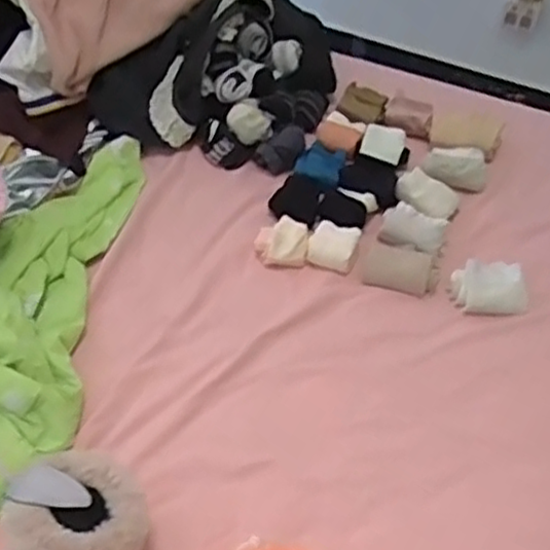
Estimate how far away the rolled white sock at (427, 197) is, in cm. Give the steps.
Endpoints: (398, 177), (455, 214)
Real size ≈ 10.3 cm
Size in the image = √((455 - 398)² + (214 - 177)²) = 68 px
Focal length ≈ 700 px
Depth = focal length · real size / size in the image = 700 · 10.3 / 68 = 106.0 cm
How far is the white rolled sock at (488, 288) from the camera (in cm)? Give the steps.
Endpoints: (449, 288), (527, 288)
Real size ≈ 10.9 cm
Size in the image = 527 - 449 = 78 px
Depth = focal length · real size / size in the image = 700 · 10.9 / 78 = 97.8 cm
